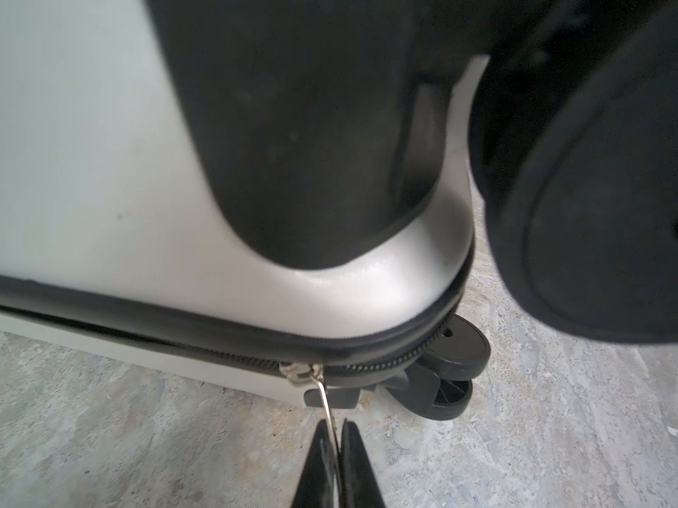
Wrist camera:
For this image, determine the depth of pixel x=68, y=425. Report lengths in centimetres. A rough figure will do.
17 centimetres

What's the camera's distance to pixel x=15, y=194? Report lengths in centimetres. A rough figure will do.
6 centimetres

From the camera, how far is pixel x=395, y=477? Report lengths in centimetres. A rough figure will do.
16 centimetres

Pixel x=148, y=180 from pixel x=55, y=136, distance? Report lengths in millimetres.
18 millimetres

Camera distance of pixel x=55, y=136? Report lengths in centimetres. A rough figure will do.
5 centimetres

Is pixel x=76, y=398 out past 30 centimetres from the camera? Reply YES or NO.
NO

